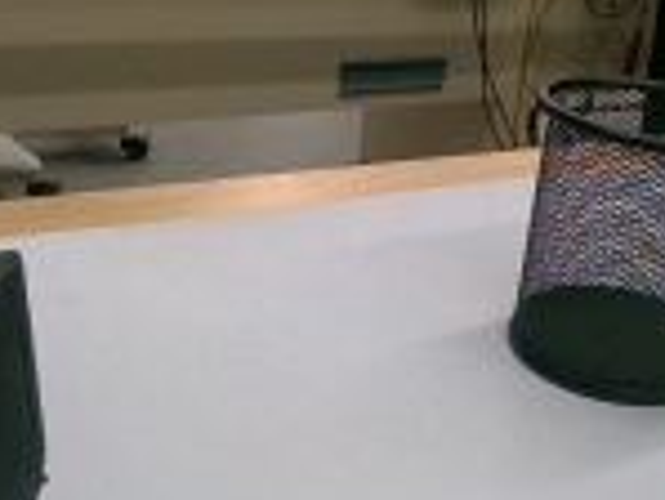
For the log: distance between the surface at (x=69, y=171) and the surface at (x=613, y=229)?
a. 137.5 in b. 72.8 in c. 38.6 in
b
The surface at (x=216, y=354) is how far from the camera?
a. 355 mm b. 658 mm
a
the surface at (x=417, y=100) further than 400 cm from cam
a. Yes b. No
b
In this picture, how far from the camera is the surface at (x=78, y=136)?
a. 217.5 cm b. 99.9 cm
a
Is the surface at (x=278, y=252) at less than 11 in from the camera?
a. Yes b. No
b
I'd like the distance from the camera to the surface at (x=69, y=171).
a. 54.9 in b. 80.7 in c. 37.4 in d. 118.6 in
b
